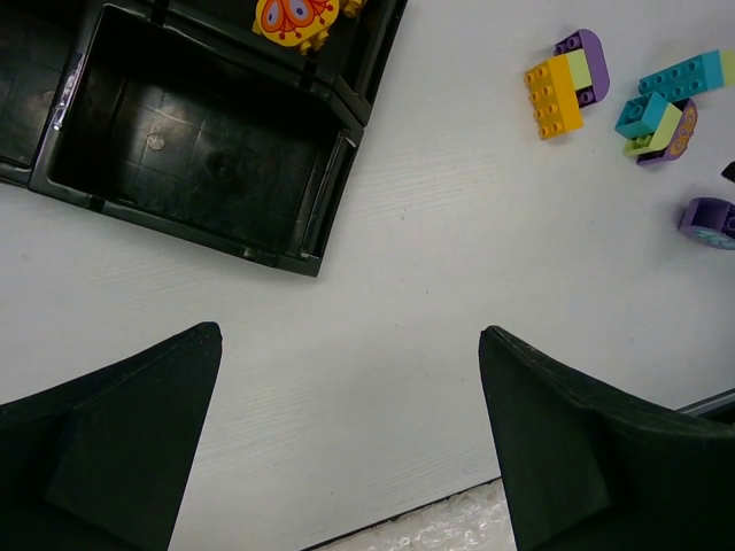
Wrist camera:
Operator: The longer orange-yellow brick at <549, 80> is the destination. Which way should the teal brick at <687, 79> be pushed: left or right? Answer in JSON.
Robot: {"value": "left"}
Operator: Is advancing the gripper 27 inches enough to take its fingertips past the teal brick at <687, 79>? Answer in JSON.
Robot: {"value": true}
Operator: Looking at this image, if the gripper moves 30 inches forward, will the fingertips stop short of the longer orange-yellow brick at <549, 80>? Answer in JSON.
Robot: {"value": false}
